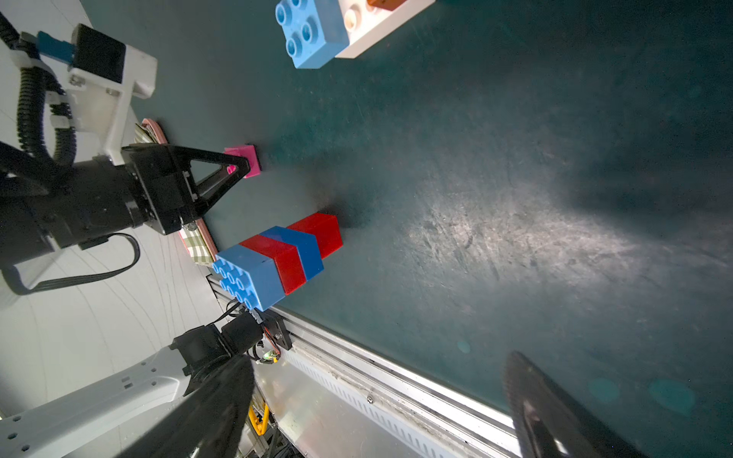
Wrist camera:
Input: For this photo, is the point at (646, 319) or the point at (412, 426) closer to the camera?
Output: The point at (646, 319).
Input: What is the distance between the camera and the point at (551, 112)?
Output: 12.2 centimetres.
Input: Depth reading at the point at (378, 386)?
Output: 31.4 centimetres.
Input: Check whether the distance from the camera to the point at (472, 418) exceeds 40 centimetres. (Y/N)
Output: N.
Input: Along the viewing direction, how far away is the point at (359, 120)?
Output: 19.4 centimetres.
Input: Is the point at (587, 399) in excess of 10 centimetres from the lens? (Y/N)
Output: Y.
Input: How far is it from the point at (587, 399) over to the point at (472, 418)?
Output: 10.0 centimetres.
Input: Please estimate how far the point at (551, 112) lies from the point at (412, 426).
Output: 32.0 centimetres.
